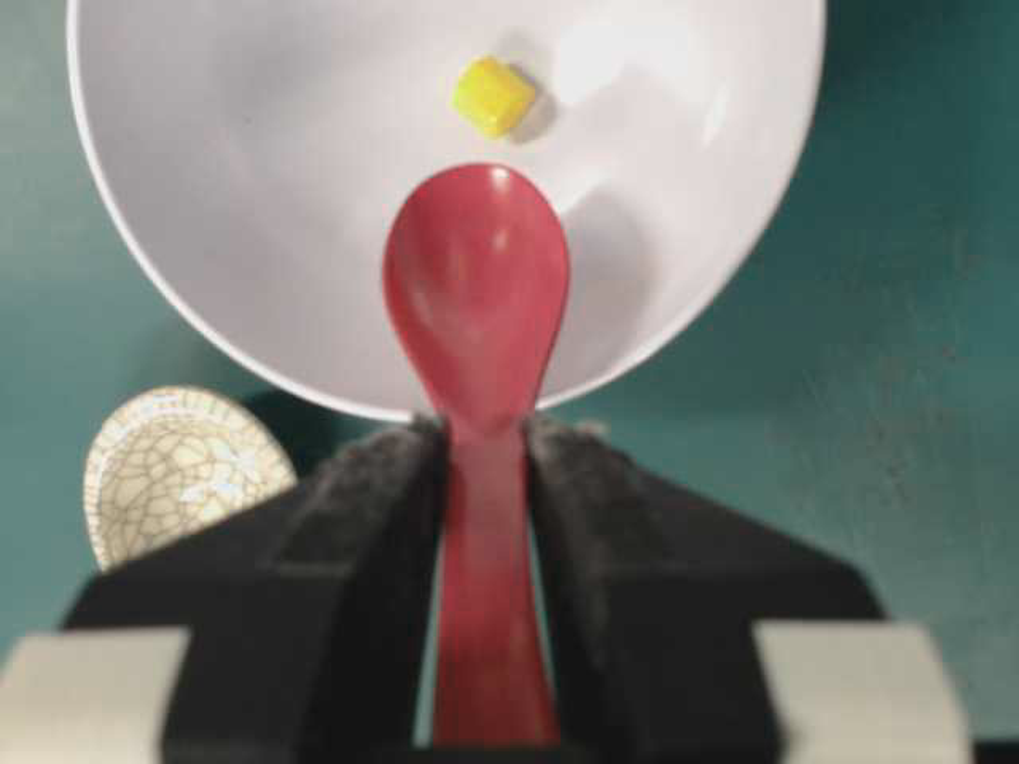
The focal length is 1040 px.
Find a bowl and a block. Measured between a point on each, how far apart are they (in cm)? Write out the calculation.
Bowl: pixel (241, 237), depth: about 24.1 cm
Block: pixel (492, 96), depth: about 24.3 cm
Difference across the image: about 6.7 cm
Depth difference = 24.3 - 24.1 = 0.2 cm
Distance = sqrt(difference across the image^2 + depth difference^2) = sqrt(6.7^2 + 0.2^2) = 6.7 cm
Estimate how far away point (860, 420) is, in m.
0.268
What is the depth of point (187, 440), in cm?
28.1
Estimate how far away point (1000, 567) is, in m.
0.268
